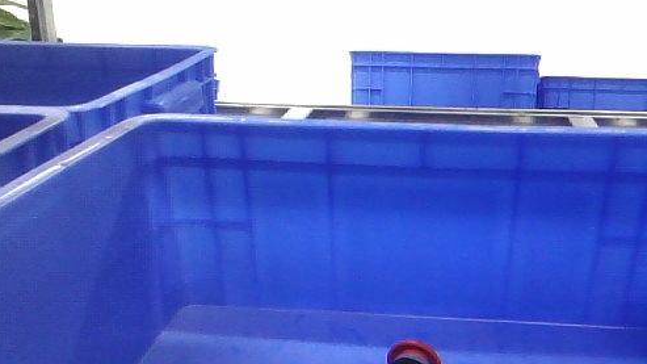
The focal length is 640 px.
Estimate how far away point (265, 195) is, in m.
0.494
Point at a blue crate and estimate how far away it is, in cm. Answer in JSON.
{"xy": [387, 78], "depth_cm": 148.7}
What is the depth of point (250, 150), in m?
0.480
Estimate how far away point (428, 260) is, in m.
0.508
